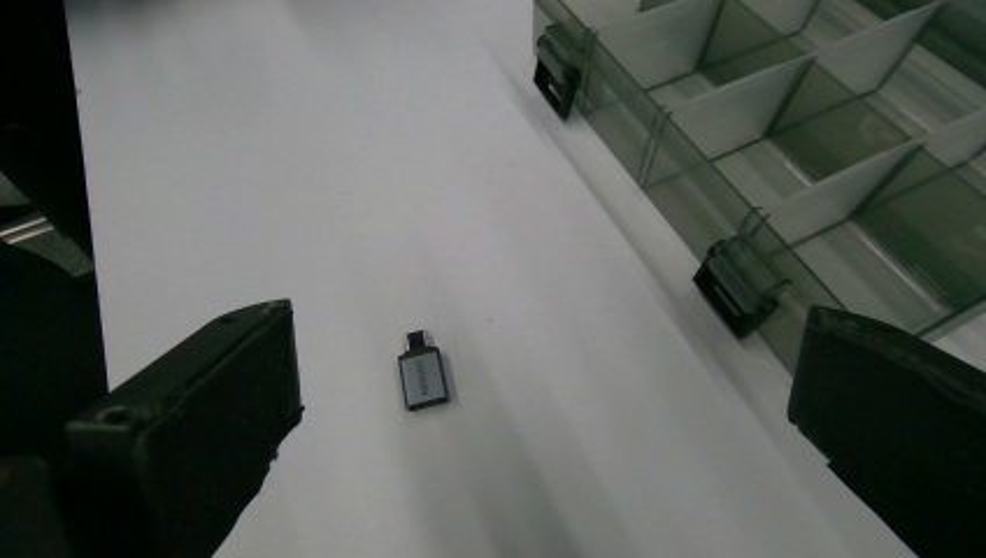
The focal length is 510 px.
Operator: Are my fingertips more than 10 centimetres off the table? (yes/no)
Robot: No
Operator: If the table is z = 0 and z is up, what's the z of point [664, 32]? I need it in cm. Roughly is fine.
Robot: Approx. 3 centimetres
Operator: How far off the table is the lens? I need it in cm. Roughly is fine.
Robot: Approx. 17 centimetres
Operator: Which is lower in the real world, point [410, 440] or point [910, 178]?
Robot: Point [410, 440]
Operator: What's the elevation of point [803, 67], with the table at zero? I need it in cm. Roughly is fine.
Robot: Approx. 4 centimetres
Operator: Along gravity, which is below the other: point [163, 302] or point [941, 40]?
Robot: Point [163, 302]
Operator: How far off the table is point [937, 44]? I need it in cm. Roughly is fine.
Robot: Approx. 3 centimetres
